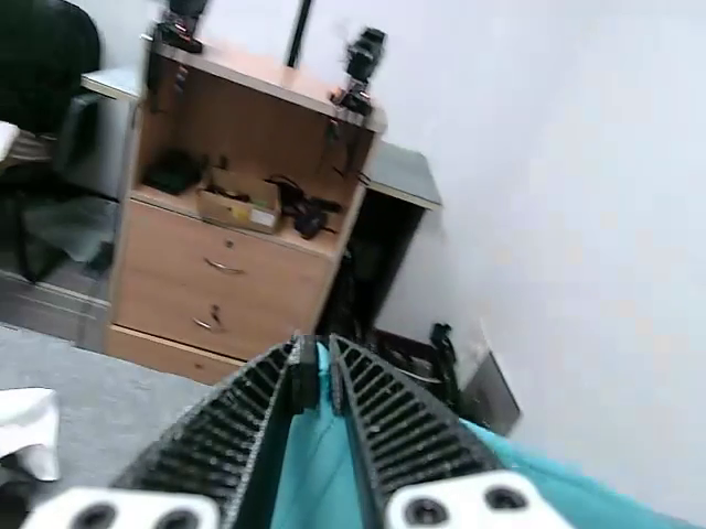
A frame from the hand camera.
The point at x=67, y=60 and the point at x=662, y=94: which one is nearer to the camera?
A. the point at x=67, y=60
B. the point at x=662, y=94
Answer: B.
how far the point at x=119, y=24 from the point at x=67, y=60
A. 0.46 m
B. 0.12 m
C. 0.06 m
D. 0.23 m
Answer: D.
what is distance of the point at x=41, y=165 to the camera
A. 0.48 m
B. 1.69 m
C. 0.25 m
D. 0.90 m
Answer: B.
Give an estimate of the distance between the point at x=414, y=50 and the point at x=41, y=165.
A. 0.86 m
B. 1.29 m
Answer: B.
